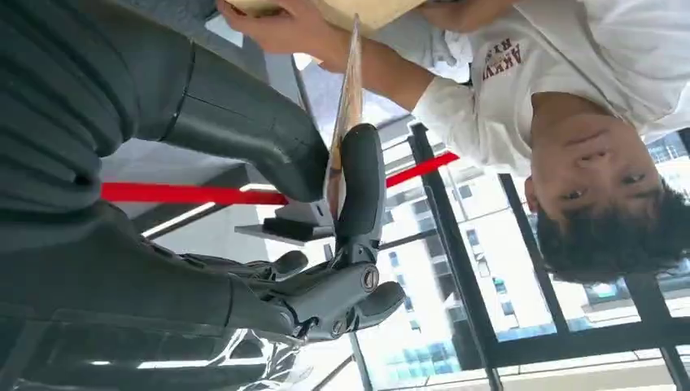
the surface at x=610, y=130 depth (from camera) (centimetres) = 50
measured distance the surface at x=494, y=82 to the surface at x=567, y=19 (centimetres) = 17
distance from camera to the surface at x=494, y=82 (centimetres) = 70
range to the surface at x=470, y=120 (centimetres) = 74
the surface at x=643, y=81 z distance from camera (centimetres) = 49
